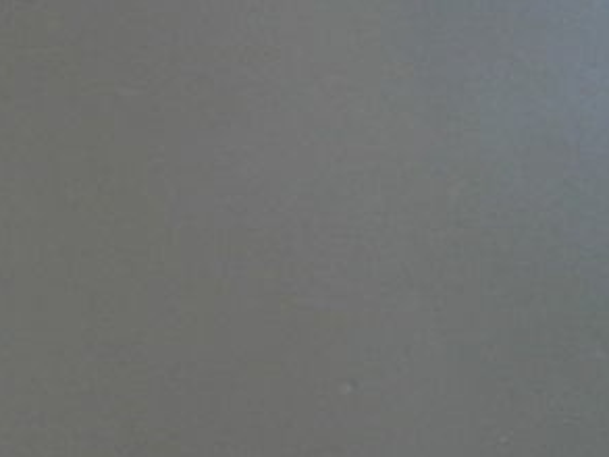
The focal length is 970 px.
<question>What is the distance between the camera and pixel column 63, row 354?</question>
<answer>Roughly 350 millimeters from the viewpoint.</answer>
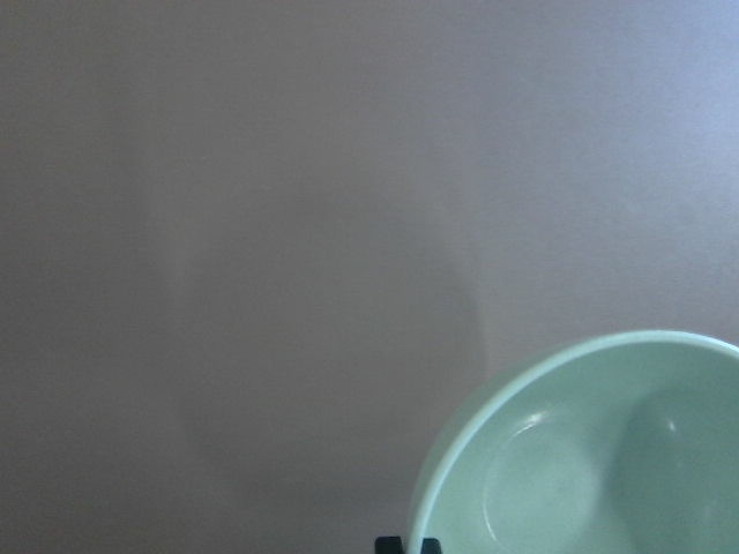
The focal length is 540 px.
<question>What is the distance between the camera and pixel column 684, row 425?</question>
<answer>Roughly 186 millimeters from the viewpoint.</answer>
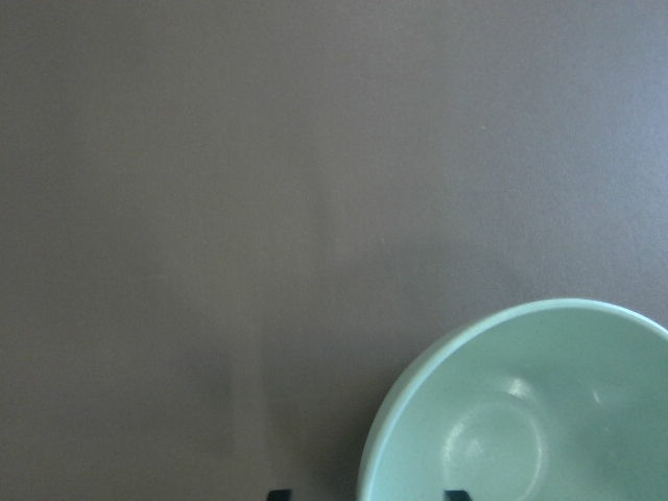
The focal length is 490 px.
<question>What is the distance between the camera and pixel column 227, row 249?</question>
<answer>Roughly 193 millimeters from the viewpoint.</answer>
